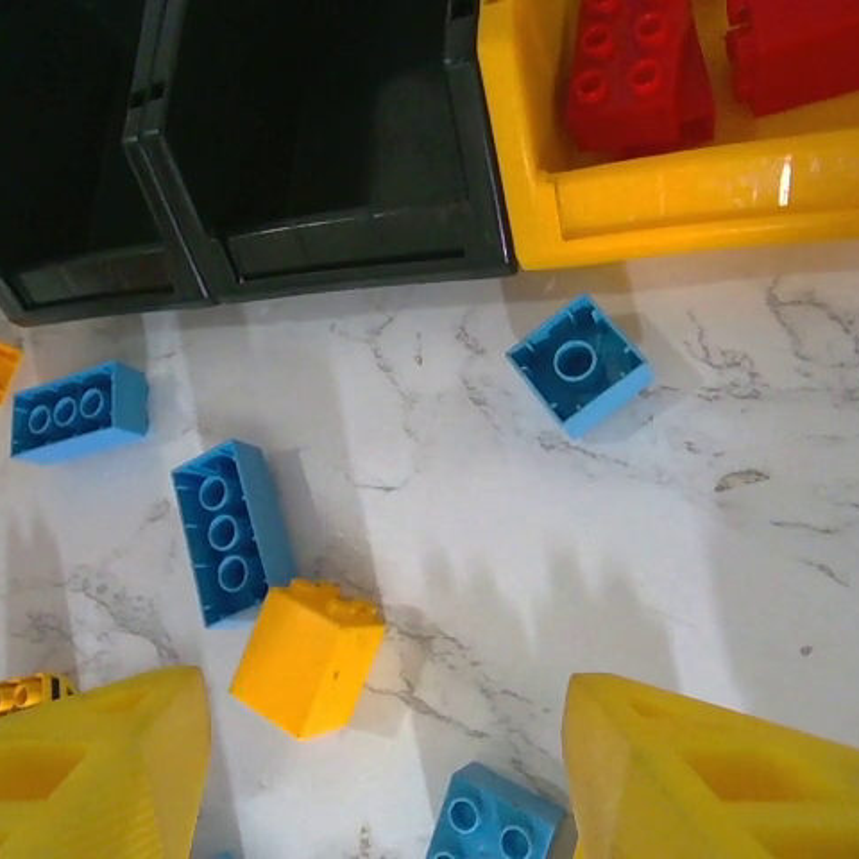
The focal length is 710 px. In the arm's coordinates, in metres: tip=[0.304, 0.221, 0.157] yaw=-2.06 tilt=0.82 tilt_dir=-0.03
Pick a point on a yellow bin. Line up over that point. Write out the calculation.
Yellow bin: pixel (858, 165)
Going straight down, the gripper lands at: (588, 672)
Error right in the image ≈ 0.084 m
Error up in the image ≈ 0.125 m
Image right, in the arm's axes = (cos(yaw), sin(yaw)) = (cos(-2.06), sin(-2.06)) = (-0.470, -0.883)
Image up, in the arm's axes = (-sin(yaw), cos(yaw)) = (0.883, -0.470)
Move = error right · image right + error up · image up = 0.084 · (-0.470, -0.883) + 0.125 · (0.883, -0.470) = (0.071, -0.133) m
Goal = tip + move = (0.304, 0.221) + (0.071, -0.133) = (0.375, 0.088) m
Length of the move = √(0.071² + (-0.133)²) = 0.151 m
Lined up before moving (within 0.02 m)? 0.151 ≥ 0.02, so no
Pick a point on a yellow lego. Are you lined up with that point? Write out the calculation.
Yellow lego: pixel (314, 645)
Going straight down, the gripper lands at: (588, 672)
Error right in the image ≈ -0.079 m
Error up in the image ≈ 0.008 m
Image right, in the arm's axes = (cos(yaw), sin(yaw)) = (cos(-2.06), sin(-2.06)) = (-0.470, -0.883)
Image up, in the arm's axes = (-sin(yaw), cos(yaw)) = (0.883, -0.470)
Move = error right · image right + error up · image up = -0.079 · (-0.470, -0.883) + 0.008 · (0.883, -0.470) = (0.044, 0.066) m
Goal = tip + move = (0.304, 0.221) + (0.044, 0.066) = (0.348, 0.287) m
Length of the move = √(0.044² + 0.066²) = 0.079 m
Lined up (within 0.02 m)? 0.079 ≥ 0.02, so no
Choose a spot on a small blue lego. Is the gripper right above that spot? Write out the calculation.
Small blue lego: pixel (575, 362)
Going straight down, the gripper lands at: (588, 672)
Error right in the image ≈ 0.006 m
Error up in the image ≈ 0.093 m
Image right, in the arm's axes = (cos(yaw), sin(yaw)) = (cos(-2.06), sin(-2.06)) = (-0.470, -0.883)
Image up, in the arm's axes = (-sin(yaw), cos(yaw)) = (0.883, -0.470)
Move = error right · image right + error up · image up = 0.006 · (-0.470, -0.883) + 0.093 · (0.883, -0.470) = (0.079, -0.049) m
Goal = tip + move = (0.304, 0.221) + (0.079, -0.049) = (0.383, 0.172) m
Length of the move = √(0.079² + (-0.049)²) = 0.093 m
Lined up (within 0.02 m)? 0.093 ≥ 0.02, so no
